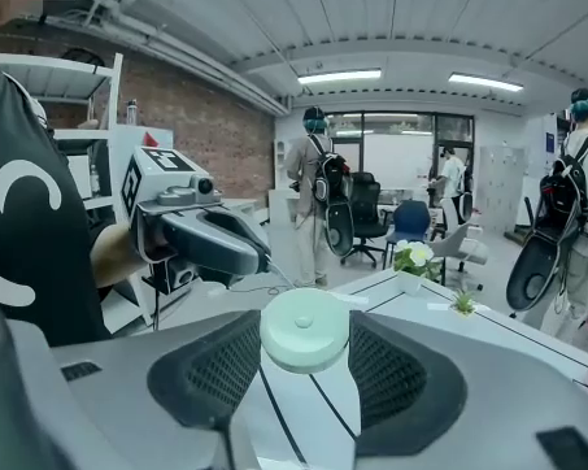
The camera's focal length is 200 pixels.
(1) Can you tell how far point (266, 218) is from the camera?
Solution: 4.23 meters
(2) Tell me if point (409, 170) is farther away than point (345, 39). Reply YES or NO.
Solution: YES
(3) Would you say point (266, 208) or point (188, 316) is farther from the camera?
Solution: Point (266, 208)
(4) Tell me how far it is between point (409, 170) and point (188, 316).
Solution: 4.46 meters
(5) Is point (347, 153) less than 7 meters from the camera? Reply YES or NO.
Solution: YES
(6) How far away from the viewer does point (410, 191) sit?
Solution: 3.63 meters
